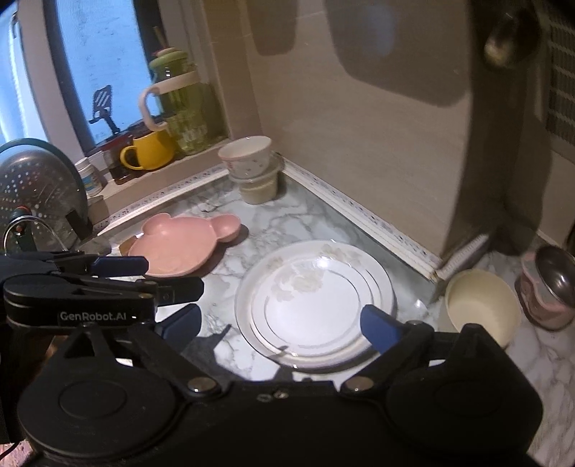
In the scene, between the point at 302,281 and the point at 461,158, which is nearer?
the point at 461,158

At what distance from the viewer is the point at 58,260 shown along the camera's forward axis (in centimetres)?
16.2

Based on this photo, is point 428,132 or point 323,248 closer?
point 428,132

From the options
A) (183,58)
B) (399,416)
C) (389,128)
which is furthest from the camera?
(183,58)

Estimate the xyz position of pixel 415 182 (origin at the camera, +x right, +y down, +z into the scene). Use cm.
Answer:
(15.6, -7.3, 28.0)

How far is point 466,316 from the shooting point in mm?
300

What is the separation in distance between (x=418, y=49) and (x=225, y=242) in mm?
441

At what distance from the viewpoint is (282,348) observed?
0.304m

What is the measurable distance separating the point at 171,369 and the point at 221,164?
605mm

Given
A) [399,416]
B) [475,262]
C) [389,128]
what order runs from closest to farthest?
[399,416]
[389,128]
[475,262]

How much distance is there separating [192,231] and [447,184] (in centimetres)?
45.8

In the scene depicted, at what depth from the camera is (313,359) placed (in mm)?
283

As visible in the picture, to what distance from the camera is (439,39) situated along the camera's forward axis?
0.154m

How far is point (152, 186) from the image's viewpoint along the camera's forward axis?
1.803 ft

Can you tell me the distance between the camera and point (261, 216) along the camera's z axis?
54.9 cm

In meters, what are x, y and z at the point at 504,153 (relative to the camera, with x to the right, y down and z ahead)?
(0.308, -0.127, 0.260)

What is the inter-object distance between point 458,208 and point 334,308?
0.204 metres

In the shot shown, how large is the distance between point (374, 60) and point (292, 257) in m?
0.299

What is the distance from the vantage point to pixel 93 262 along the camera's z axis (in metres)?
0.189

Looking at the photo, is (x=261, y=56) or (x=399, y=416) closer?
(x=399, y=416)

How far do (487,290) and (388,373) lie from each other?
1.110ft

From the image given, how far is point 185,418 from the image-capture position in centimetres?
4.5

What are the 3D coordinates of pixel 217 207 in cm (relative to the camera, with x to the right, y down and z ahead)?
(-15.2, -8.6, 60.5)
